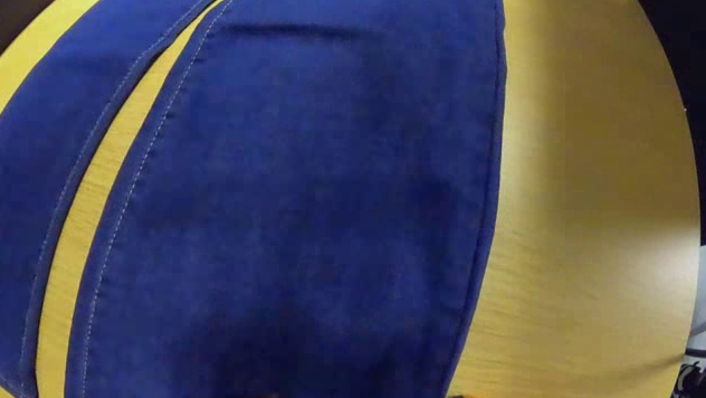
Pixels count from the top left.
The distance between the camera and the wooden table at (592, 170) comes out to 15.7 cm.
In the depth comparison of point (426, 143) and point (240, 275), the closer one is point (240, 275).
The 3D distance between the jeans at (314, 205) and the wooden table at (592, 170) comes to 14.3 cm.
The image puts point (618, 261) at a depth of 13.8 cm.
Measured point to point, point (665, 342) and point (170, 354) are 24.6 cm apart.
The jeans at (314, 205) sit 15.1 cm from the camera.
